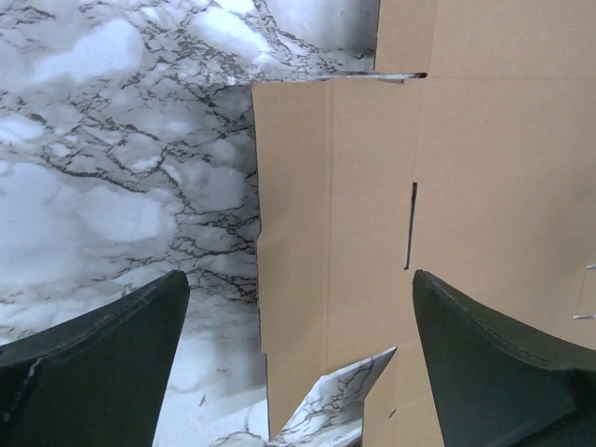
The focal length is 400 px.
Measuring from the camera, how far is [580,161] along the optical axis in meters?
0.336

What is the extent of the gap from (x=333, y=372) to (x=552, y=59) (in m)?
0.269

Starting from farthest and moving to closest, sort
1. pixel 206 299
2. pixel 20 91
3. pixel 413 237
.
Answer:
pixel 413 237 > pixel 206 299 > pixel 20 91

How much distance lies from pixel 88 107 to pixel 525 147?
0.937ft

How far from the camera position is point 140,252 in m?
0.183

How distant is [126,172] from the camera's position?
0.561 ft

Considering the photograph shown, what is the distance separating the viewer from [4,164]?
5.95 inches

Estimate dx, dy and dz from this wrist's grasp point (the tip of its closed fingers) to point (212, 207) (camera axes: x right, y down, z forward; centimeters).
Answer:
(-4.0, -2.8, 4.4)

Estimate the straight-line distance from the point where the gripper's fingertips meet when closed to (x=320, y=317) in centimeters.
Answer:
9.6

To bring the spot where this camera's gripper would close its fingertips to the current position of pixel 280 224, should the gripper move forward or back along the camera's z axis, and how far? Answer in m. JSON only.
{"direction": "forward", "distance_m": 0.045}

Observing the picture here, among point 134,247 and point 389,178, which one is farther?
point 389,178

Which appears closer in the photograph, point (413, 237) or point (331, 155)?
point (331, 155)

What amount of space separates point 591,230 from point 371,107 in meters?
0.309

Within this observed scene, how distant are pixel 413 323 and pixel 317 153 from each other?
0.513ft

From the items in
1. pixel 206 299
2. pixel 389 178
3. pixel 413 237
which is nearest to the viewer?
pixel 206 299

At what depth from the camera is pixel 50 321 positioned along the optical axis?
0.568 feet

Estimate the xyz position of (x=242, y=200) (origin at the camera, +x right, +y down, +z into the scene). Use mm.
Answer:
(-27, -11, 199)

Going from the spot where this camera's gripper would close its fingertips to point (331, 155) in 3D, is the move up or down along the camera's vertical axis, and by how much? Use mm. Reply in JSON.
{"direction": "up", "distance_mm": 56}

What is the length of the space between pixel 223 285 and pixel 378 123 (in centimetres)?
12.1

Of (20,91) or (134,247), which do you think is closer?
(20,91)

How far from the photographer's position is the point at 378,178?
0.232 meters

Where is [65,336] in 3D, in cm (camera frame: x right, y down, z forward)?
(-5.0, 2.4, 8.8)

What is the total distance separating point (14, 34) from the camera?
0.143 metres

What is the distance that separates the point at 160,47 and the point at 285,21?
5.8cm

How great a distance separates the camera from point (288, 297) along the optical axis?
8.25 inches

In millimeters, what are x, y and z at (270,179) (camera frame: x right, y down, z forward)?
(-12, -20, 183)

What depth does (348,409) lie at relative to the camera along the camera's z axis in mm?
280
